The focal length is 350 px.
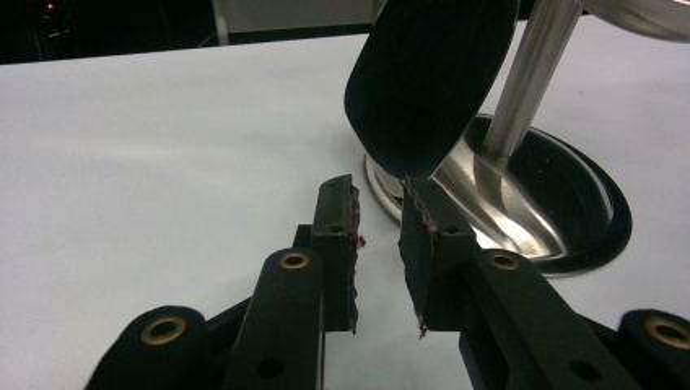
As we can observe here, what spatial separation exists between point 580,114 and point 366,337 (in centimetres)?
25.5

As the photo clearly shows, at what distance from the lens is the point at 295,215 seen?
172 mm

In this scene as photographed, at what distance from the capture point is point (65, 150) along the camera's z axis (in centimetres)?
20.0

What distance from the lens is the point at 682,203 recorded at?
19.6cm

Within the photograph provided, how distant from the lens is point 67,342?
0.12 m

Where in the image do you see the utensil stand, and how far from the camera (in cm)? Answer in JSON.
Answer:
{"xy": [519, 202], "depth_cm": 17.4}

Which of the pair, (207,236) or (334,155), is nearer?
(207,236)

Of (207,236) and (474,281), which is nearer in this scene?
(474,281)

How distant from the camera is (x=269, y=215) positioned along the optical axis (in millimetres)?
171

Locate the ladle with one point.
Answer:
(427, 80)

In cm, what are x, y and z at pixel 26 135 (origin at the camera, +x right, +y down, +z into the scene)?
(-18.9, -3.5, 20.9)

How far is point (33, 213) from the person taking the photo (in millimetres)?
163

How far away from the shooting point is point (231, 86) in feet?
0.90

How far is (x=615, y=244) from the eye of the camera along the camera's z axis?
0.16m

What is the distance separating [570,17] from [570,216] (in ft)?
0.30

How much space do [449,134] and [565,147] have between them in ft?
0.36

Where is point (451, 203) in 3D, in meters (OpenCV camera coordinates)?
(0.026, 0.002, 0.085)

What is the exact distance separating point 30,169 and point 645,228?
323 millimetres

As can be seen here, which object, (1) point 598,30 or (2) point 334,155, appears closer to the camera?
(2) point 334,155
